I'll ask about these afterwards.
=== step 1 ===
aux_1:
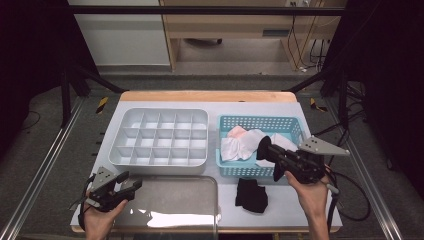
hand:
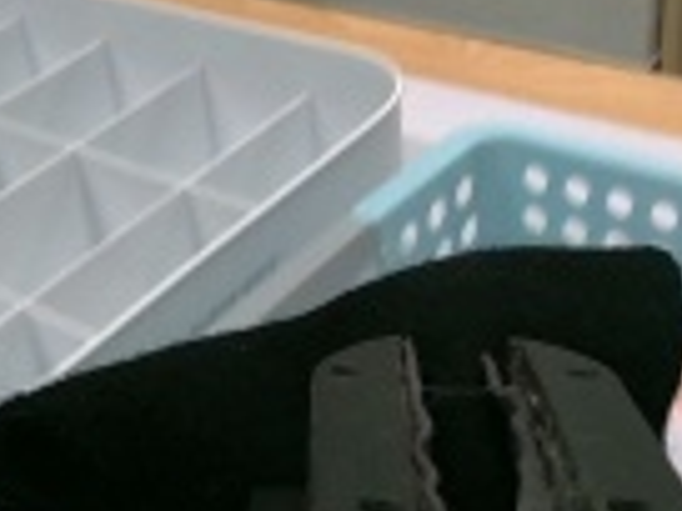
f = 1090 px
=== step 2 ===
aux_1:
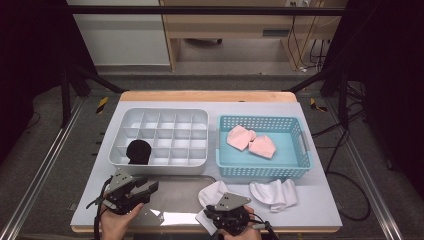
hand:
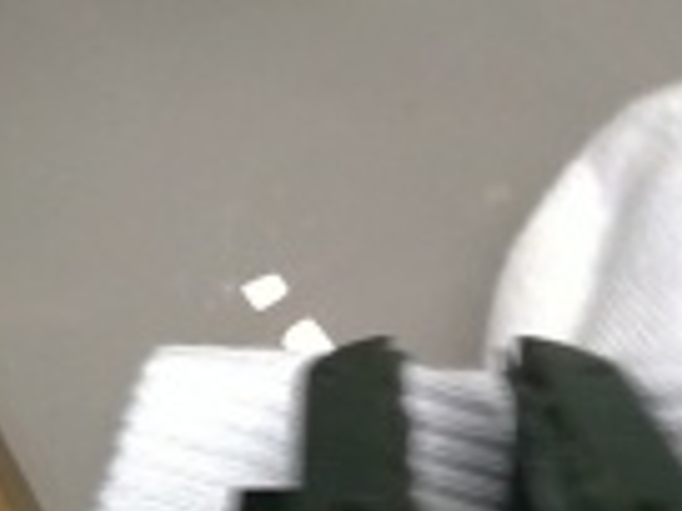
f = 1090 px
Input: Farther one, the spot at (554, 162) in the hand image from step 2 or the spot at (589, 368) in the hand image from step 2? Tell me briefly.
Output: That would be the spot at (554, 162) in the hand image from step 2.
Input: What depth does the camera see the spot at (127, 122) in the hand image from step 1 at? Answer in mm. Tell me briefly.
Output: The camera is 458 millimeters from the spot at (127, 122) in the hand image from step 1.
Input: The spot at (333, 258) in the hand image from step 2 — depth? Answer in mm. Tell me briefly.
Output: It's about 145 millimeters away.
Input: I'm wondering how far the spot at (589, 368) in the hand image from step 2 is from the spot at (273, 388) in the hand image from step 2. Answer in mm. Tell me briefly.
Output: Around 33 millimeters.
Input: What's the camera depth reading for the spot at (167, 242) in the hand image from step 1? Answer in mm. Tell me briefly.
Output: Around 406 millimeters.
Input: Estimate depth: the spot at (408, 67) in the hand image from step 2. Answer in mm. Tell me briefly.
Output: About 167 millimeters.
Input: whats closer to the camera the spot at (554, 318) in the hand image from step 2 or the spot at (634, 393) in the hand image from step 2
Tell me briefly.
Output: The closer one is the spot at (634, 393) in the hand image from step 2.
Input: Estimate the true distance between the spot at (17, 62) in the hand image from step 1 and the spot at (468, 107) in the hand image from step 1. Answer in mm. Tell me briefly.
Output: Around 224 millimeters, point to point.
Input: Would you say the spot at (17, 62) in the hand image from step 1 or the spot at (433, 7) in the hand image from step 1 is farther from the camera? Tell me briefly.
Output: The farther one is the spot at (433, 7) in the hand image from step 1.
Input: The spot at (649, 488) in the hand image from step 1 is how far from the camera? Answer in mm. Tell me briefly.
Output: Somewhere near 79 millimeters.
